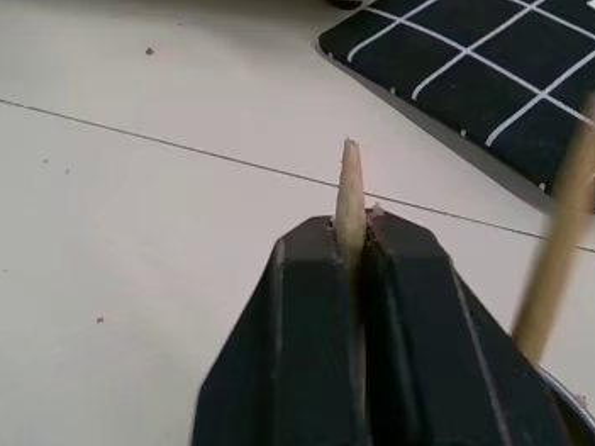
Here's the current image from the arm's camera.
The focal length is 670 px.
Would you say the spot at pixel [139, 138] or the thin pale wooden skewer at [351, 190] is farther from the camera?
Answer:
spot at pixel [139, 138]
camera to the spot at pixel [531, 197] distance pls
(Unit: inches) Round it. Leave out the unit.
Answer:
9
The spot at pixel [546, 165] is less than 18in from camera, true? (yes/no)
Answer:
Yes
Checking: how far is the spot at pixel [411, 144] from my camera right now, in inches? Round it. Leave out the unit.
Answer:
10
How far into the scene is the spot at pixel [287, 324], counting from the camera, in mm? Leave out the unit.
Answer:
68
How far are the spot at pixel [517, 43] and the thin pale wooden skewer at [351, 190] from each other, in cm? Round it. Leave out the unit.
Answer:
21
